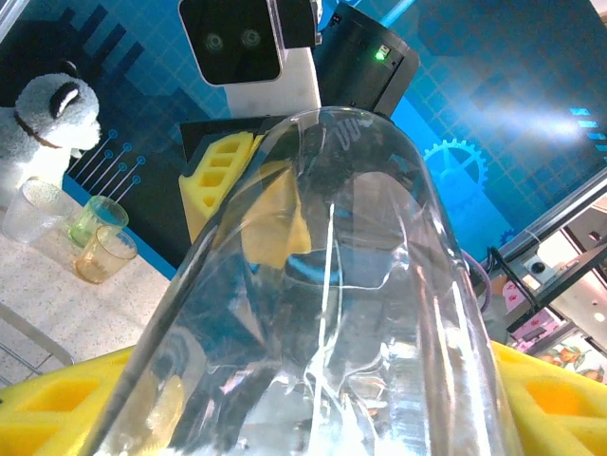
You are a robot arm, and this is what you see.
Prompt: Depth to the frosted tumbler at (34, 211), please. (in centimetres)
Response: 52.9 centimetres

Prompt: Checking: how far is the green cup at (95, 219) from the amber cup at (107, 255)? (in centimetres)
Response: 7.2 centimetres

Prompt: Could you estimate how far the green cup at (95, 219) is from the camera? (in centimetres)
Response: 62.3 centimetres

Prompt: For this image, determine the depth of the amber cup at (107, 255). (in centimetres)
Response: 59.8 centimetres

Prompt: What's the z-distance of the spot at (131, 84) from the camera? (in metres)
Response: 0.715 metres

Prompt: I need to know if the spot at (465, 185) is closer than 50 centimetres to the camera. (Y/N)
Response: N

